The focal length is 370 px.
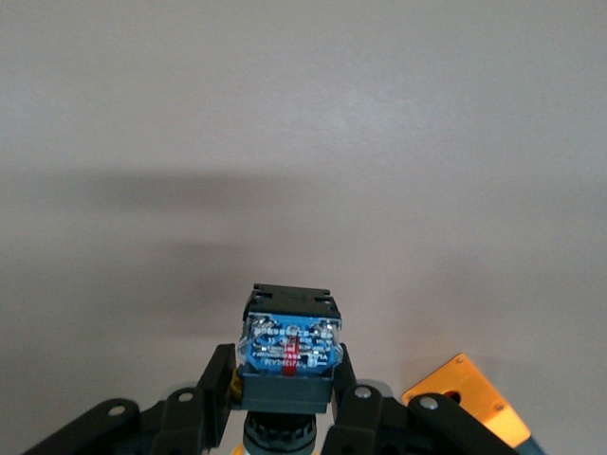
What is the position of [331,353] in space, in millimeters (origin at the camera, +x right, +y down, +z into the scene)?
(9, 44, 130)

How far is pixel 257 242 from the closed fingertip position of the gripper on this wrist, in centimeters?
15.4

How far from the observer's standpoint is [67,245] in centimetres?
29.8

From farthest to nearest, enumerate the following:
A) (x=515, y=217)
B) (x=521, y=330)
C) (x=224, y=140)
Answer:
(x=521, y=330) > (x=515, y=217) > (x=224, y=140)

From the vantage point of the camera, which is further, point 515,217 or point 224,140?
point 515,217

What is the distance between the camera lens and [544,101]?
29.3 cm

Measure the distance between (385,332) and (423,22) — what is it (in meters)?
0.26

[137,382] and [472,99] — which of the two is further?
[137,382]

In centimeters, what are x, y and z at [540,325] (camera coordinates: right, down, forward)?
(21.8, 9.0, 33.8)

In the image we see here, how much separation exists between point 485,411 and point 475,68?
265 mm

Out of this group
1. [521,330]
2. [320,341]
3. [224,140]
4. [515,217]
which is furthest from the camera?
[521,330]

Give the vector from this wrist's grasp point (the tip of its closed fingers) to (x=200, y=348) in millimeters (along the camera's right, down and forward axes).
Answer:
(-82, 46, 161)

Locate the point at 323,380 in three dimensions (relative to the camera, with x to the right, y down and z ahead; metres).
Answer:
(0.006, 0.054, 0.130)

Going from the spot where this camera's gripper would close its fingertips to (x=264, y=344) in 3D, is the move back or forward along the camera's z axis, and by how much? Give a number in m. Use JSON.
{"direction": "back", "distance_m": 0.036}

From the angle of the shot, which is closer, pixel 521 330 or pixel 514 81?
pixel 514 81

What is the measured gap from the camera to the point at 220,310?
318 millimetres

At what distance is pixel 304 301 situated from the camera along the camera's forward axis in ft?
0.46

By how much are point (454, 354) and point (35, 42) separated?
426mm

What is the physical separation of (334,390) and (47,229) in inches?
11.14

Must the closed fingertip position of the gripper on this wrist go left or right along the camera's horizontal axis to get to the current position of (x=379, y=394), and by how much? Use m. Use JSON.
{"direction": "right", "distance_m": 0.034}

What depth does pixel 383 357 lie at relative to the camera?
33.6 cm

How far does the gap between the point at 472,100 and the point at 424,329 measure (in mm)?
200

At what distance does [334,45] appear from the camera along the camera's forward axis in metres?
0.28

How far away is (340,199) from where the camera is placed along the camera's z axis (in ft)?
0.99

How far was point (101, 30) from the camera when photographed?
0.869ft

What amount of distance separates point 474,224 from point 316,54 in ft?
0.63

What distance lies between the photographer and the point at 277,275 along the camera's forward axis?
1.030 feet
